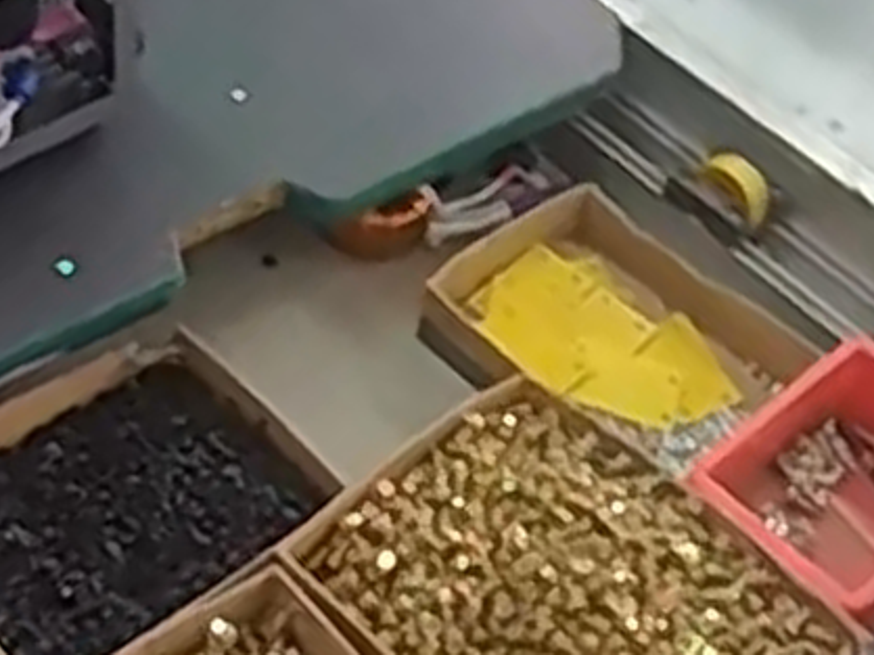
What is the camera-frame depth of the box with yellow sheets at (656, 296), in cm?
84.1
